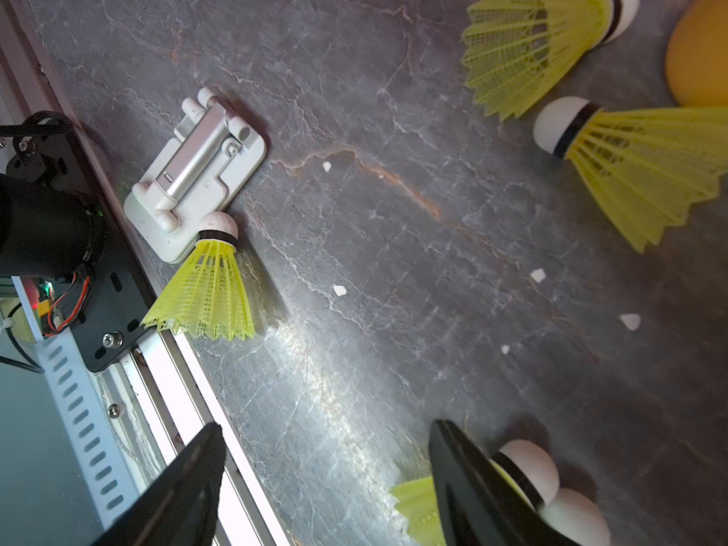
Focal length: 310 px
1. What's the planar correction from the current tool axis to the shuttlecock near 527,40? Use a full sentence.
The gripper should go 10.8 cm to the right and 11.6 cm up.
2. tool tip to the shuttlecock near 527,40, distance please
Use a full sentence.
The distance separating the shuttlecock near 527,40 from the fingertips is 21.1 cm.
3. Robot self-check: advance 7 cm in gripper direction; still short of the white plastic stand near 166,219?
yes
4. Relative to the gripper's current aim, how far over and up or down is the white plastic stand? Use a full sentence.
The lateral and vertical move bringing the gripper in line with the white plastic stand is 11.1 cm to the left and 2.2 cm up.
